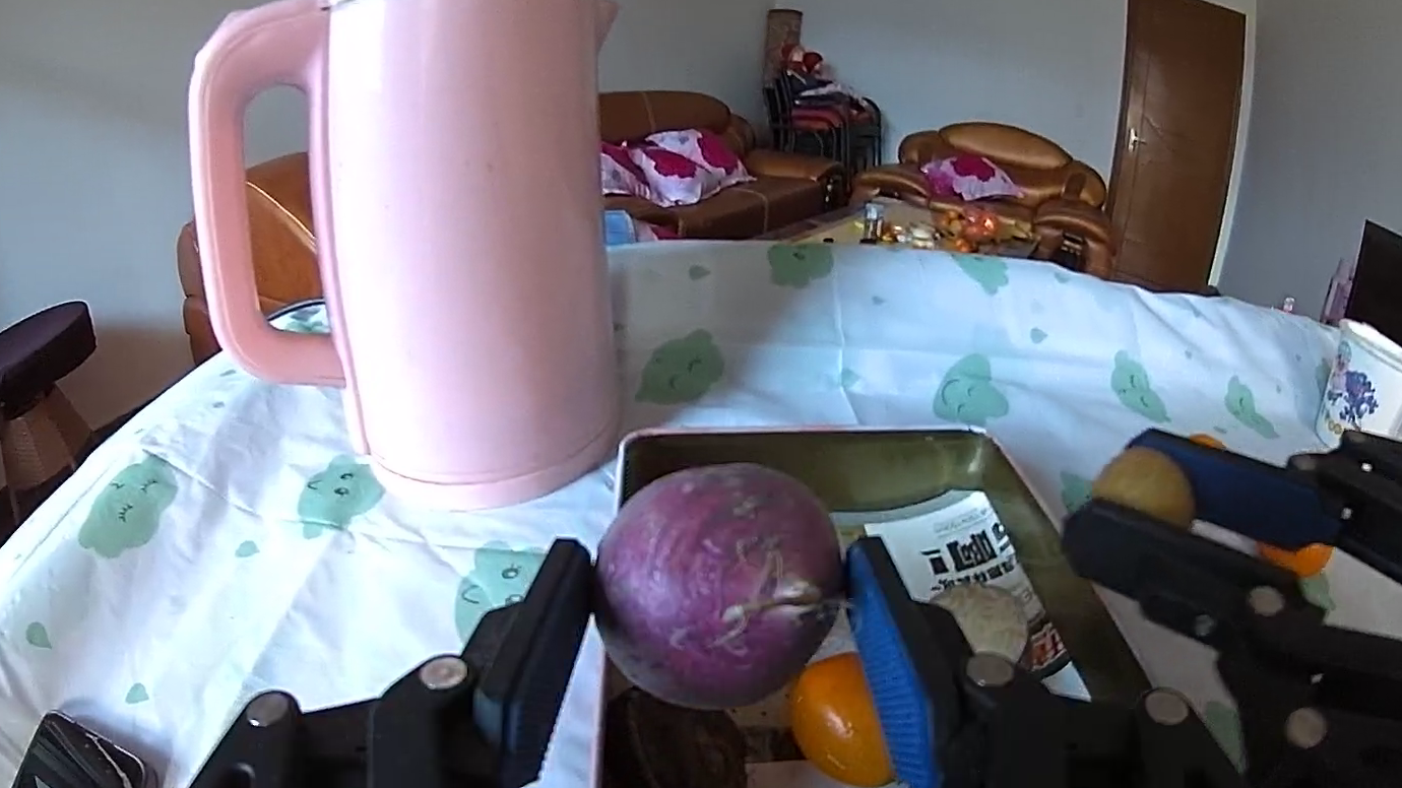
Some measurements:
**Considering only width, is the purple fruit at [720, 564] too wide to pass between fingers opened to 1.2 inches? (Y/N)**
Y

**If the purple fruit at [720, 564] had to go to where the tall pink kettle at [449, 87] is, what would the move be in the camera's left/right, up/down and forward/back directions? Use inches. Count left and down and forward as positive.**
+3.8, -5.4, +3.5

